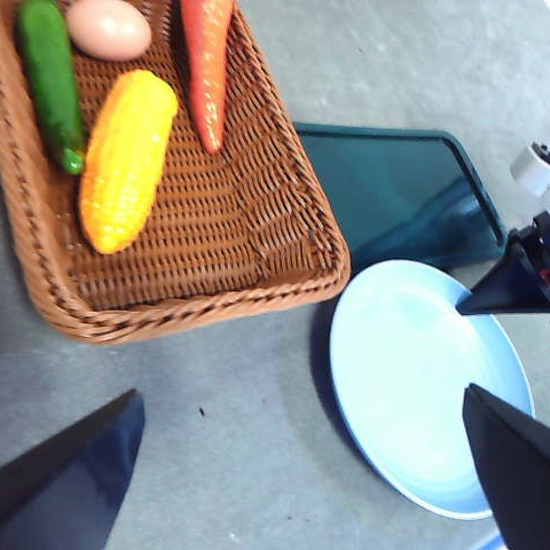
- Cropping away the half of the image with the egg at 109,28, which half would be kept, right or left?
A. left
B. right
- B.
- If you covered the half of the photo that does show the egg at 109,28, which half would stay visible, left or right?
A. left
B. right
- B.
- If the camera wanted to lean toward the corn at 127,158, which way would it lean, left or right?
A. right
B. left
- B.
- To come at the green vegetable at 50,80 from its side facing the gripper, should you approach it from its right or left, in the camera's view?
A. left
B. right
- B.
